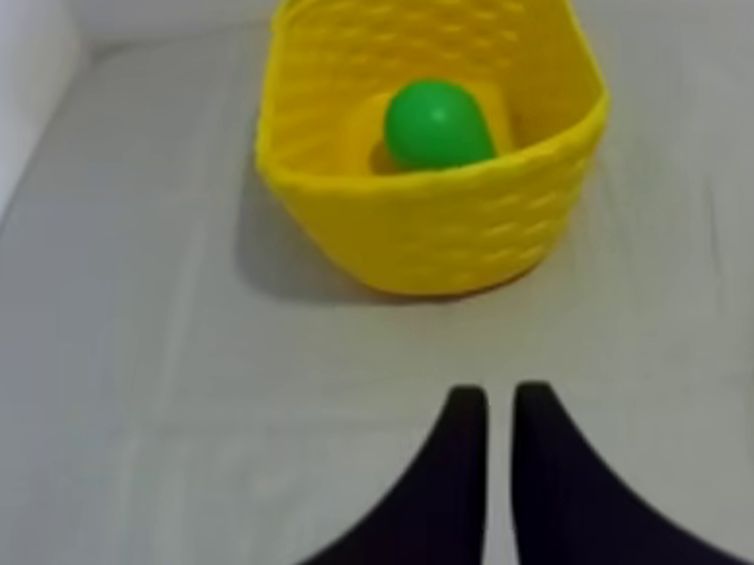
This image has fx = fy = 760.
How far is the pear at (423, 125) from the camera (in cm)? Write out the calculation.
Actual size ≈ 6.5 cm
Endpoints: (385, 130), (483, 119)
Size in pixels = √((483 − 385)² + (130 − 119)²) = 99 px
Depth = focal length × actual size / size in pixels = 760 × 6.5 / 99 = 49.9 cm
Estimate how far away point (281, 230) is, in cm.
53.0
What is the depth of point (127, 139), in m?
0.612
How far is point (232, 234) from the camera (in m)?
0.533
